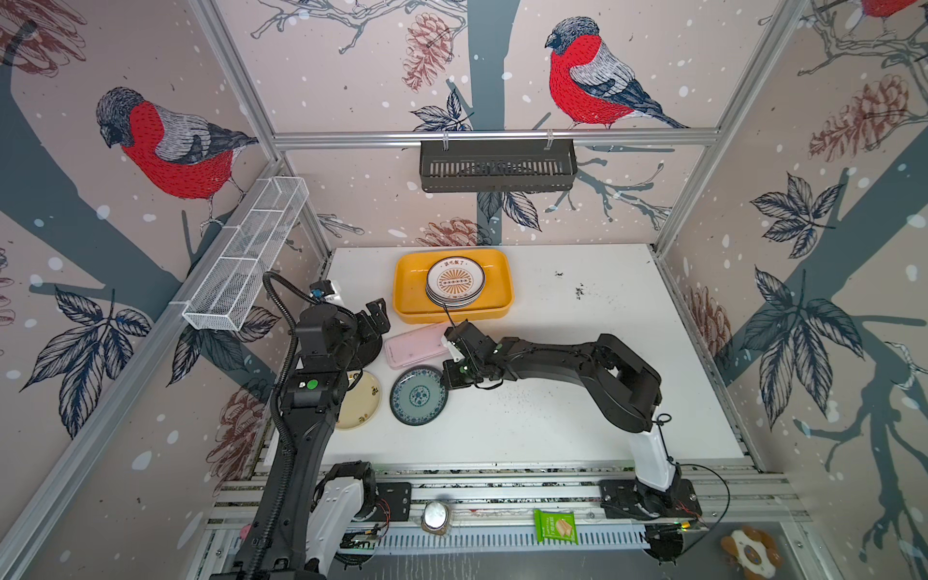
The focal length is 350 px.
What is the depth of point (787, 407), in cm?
75.9
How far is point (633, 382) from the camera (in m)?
0.539
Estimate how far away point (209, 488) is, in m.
0.741
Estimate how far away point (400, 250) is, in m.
1.238
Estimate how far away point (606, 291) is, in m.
1.112
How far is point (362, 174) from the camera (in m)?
1.055
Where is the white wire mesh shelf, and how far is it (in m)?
(224, 297), 0.714 m
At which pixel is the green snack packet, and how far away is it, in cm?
(552, 526), 70.3 cm
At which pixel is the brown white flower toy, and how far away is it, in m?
(757, 556), 0.656 m
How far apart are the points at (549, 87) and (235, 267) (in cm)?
85.1
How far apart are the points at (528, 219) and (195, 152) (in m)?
0.892
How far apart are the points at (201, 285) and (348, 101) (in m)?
0.554
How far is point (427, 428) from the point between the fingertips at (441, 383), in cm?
11.2
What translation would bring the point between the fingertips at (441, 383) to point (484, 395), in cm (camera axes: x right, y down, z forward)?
11.0, 2.9, -0.6
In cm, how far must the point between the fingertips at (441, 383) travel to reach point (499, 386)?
18.2
